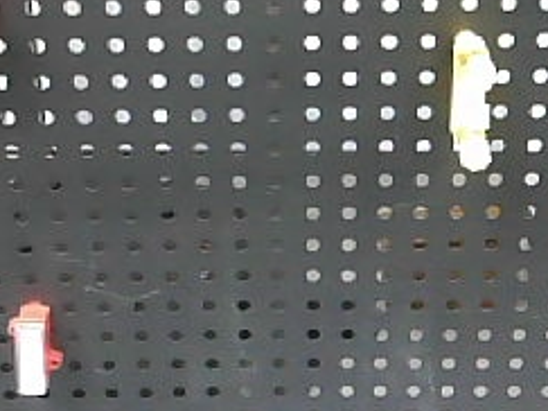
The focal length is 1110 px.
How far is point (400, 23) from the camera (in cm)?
44.7
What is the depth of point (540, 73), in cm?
45.4
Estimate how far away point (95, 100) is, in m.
0.457
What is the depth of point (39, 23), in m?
0.440
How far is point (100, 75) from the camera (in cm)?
45.2
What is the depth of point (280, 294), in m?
0.503
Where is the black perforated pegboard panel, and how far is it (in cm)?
(113, 134), 46.4 cm
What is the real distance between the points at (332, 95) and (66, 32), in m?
0.111
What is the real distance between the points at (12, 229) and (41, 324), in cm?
4.5
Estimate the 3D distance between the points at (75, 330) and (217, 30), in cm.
15.8
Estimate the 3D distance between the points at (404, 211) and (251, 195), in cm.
6.7
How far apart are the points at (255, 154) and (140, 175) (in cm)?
5.0
